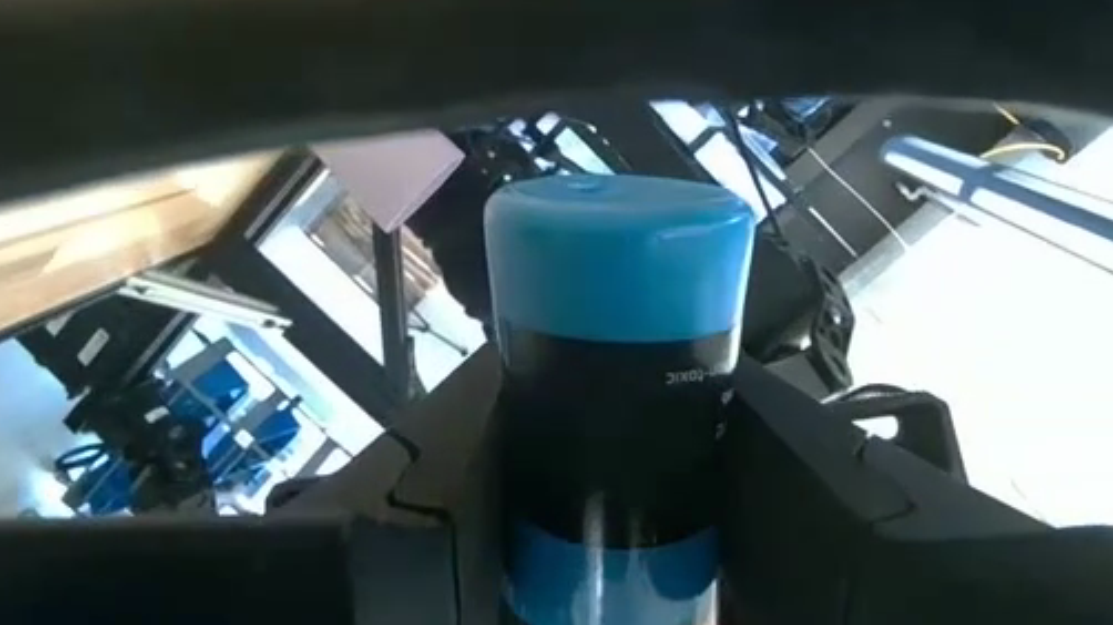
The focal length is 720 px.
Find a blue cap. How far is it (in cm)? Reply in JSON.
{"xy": [617, 247], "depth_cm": 7.5}
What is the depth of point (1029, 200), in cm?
286.0
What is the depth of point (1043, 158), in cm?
378.9
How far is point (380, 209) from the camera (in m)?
0.474
